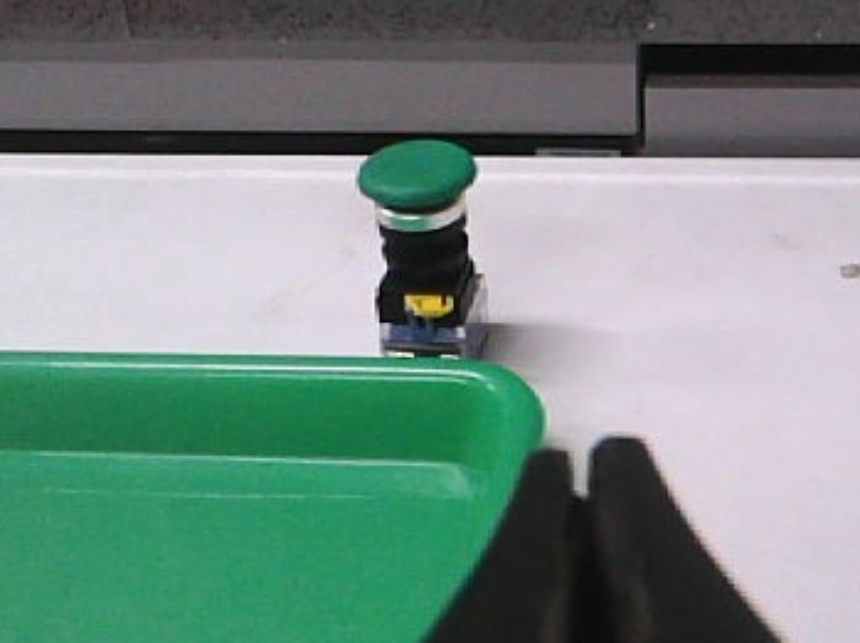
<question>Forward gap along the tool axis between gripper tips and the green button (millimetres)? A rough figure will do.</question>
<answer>roughly 265 mm</answer>
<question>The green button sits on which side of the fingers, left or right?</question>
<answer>left</answer>
